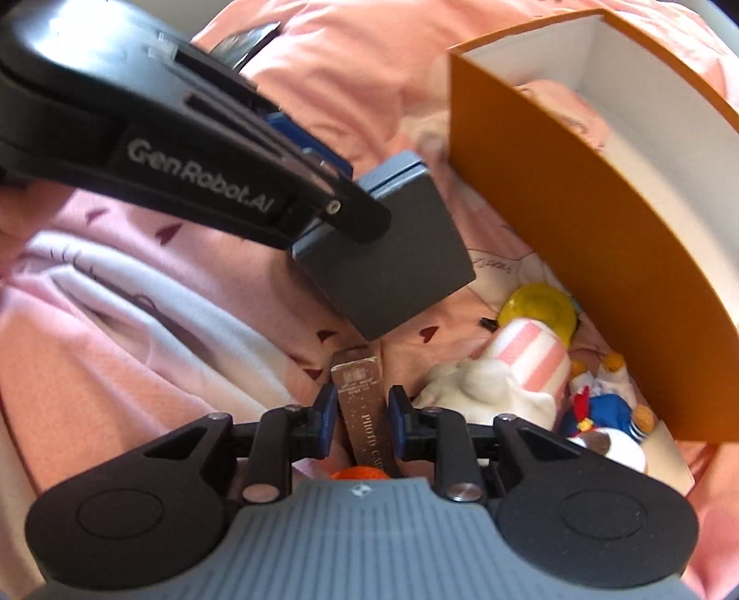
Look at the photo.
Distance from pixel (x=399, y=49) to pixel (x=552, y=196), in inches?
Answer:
6.1
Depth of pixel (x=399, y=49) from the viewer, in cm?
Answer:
20.3
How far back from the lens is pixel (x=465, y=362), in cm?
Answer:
17.5
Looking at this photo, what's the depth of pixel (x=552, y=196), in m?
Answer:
0.175
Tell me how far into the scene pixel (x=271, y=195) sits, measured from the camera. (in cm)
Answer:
7.3
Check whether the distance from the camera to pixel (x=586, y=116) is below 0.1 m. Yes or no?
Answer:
no
